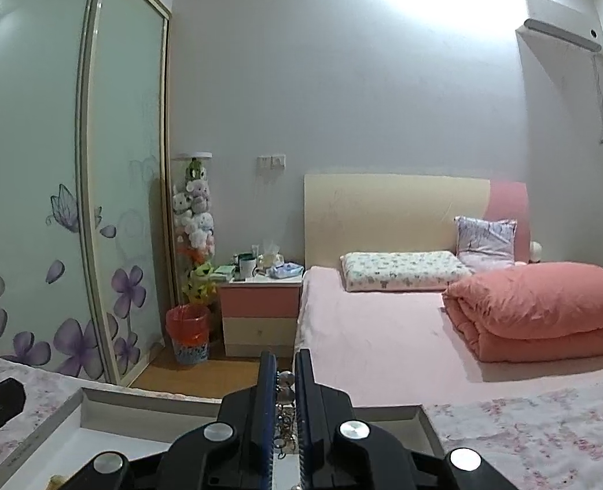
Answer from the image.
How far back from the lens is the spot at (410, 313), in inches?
55.8 inches

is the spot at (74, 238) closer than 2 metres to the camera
Yes

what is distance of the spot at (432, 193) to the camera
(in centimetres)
205.1 centimetres

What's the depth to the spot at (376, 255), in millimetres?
2012 millimetres

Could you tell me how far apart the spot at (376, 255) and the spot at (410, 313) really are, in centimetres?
63.4 centimetres

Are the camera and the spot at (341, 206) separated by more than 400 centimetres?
No

